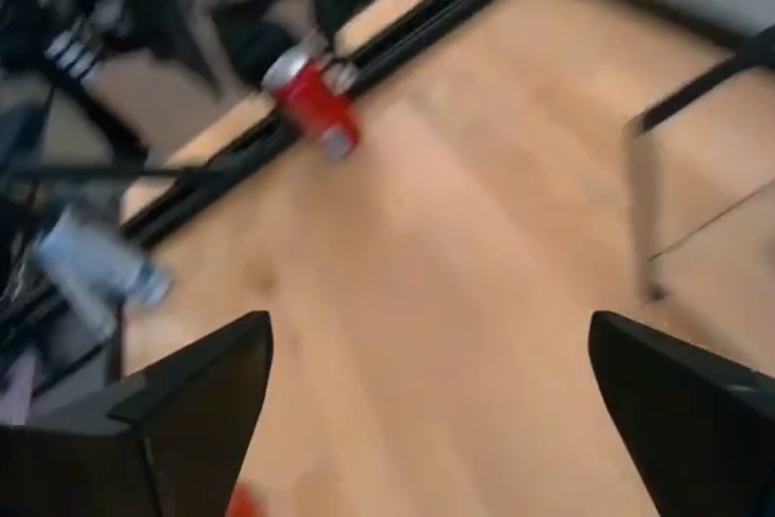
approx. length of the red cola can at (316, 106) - 12.9 cm
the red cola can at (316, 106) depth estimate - 51.1 cm
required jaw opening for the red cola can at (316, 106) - 5.4 cm
